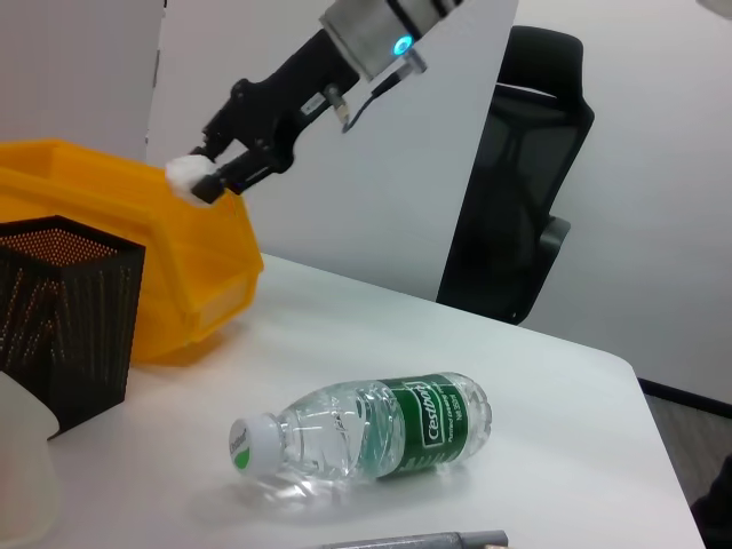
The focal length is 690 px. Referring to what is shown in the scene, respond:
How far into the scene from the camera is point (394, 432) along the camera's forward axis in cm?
42.0

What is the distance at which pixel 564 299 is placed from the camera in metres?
2.542

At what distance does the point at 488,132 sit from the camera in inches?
90.29

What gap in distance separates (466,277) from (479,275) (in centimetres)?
4.7

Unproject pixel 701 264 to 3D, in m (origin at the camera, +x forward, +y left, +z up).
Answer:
(2.460, -1.201, 0.044)

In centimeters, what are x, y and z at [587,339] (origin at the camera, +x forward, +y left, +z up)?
(257.8, -84.4, -22.8)

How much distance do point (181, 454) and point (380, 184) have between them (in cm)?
50.4

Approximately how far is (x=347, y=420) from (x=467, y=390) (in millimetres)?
100

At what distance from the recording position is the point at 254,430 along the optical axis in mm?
382

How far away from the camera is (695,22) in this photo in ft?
7.333

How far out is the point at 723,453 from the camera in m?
2.387

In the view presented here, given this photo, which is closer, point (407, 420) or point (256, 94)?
point (407, 420)

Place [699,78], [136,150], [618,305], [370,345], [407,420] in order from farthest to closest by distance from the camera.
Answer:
[618,305]
[699,78]
[136,150]
[370,345]
[407,420]

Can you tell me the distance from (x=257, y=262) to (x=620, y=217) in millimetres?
2088

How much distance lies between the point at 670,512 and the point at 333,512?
0.816 ft

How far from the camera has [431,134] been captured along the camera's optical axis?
833 millimetres

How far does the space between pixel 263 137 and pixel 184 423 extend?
217 millimetres

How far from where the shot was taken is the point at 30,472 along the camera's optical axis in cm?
29.9

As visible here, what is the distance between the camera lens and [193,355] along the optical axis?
0.555 metres

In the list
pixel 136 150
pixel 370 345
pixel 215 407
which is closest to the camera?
pixel 215 407

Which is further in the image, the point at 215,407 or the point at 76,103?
the point at 76,103

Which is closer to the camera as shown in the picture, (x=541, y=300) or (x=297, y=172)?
(x=297, y=172)

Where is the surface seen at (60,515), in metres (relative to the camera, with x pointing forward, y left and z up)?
(0.352, 0.149, -0.119)
